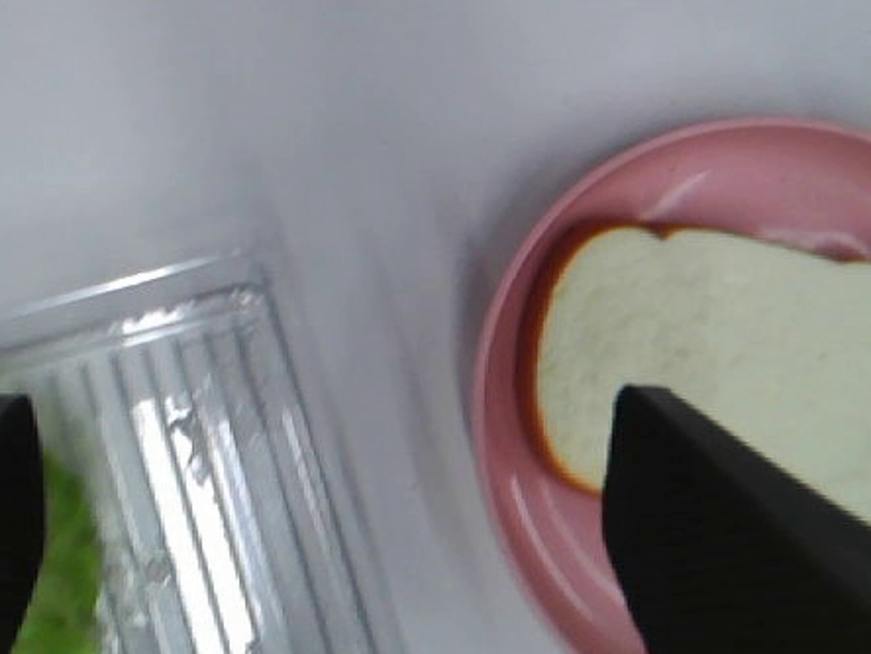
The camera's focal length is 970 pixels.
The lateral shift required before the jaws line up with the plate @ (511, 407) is 6.7cm to the right.
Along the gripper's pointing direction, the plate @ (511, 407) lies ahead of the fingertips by 18.2cm.
